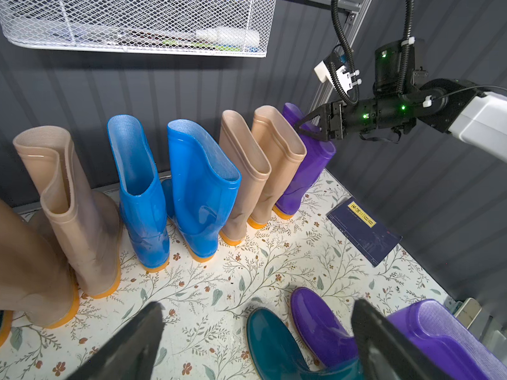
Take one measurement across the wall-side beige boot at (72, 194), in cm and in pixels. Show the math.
Actual span ≈ 28.5 cm
Edge pixels: (40, 126), (117, 286)
Span in pixels = √((117 - 40)² + (286 - 126)²) = 178 px
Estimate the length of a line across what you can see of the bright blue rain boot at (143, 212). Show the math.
Actual span ≈ 28.5 cm
Edge pixels: (128, 115), (152, 271)
Span in pixels = √((152 - 128)² + (271 - 115)²) = 158 px
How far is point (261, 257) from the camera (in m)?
0.54
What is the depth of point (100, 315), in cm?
39.1
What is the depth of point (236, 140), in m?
0.37
